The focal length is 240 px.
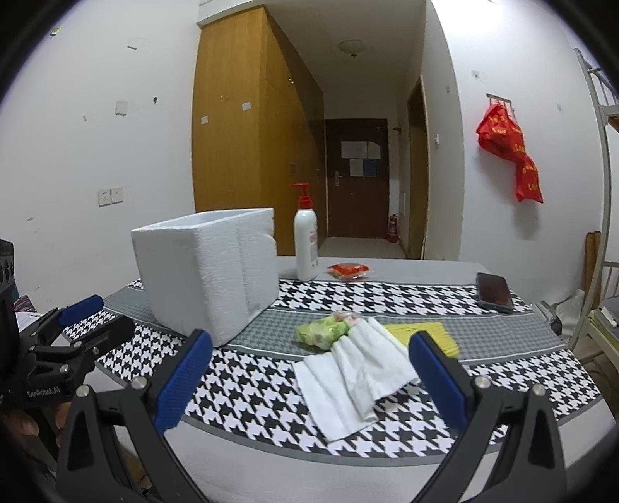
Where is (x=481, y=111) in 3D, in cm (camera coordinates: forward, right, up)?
(89.9, 100.7, 89.6)

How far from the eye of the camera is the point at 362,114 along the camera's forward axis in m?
3.284

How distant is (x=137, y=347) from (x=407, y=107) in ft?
10.347

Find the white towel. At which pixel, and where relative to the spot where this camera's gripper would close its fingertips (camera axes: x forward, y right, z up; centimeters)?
[356,375], offset (9.4, 4.7, -7.9)

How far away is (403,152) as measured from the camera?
2.924 m

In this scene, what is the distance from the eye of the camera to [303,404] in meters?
0.204

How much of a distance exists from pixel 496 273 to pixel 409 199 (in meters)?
1.761

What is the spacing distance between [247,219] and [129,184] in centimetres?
124.4

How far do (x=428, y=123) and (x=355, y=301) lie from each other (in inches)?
79.32

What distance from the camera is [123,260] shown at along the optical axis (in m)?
1.039

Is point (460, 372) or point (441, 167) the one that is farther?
point (441, 167)

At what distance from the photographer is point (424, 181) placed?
243.0 centimetres

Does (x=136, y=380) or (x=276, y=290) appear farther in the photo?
(x=276, y=290)

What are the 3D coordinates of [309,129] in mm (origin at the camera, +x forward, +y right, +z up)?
(2602, -4, 1656)

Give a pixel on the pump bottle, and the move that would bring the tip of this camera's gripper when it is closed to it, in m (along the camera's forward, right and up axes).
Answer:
[306, 243], offset (0.337, -0.009, 0.076)

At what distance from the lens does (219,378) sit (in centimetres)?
23.5

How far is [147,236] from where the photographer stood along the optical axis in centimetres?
26.9

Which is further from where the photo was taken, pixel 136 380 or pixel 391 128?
pixel 391 128

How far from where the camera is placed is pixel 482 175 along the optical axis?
103.6cm
